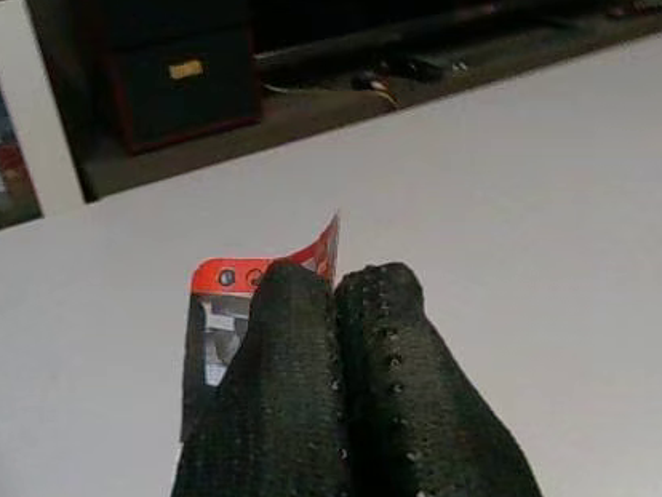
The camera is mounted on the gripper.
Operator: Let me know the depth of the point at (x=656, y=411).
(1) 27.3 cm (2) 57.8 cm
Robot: (1)
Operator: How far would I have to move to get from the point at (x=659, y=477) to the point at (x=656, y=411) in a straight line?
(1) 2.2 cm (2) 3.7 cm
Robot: (2)
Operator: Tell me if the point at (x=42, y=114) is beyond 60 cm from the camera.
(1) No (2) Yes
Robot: (2)
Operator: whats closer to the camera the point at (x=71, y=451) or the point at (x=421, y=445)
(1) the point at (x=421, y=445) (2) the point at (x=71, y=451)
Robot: (1)
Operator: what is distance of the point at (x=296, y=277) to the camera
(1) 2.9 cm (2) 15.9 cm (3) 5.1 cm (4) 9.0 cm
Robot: (4)
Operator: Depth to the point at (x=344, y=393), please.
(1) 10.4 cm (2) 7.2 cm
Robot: (2)
